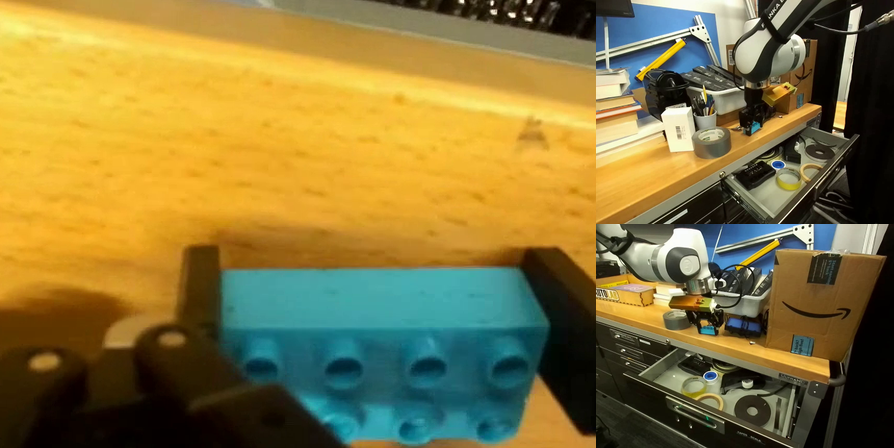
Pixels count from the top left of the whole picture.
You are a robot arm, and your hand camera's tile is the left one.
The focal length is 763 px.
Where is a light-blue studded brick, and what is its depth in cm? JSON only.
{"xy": [402, 299], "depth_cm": 15.4}
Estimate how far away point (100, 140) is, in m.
0.16
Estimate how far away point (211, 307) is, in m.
0.14
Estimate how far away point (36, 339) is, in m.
0.19
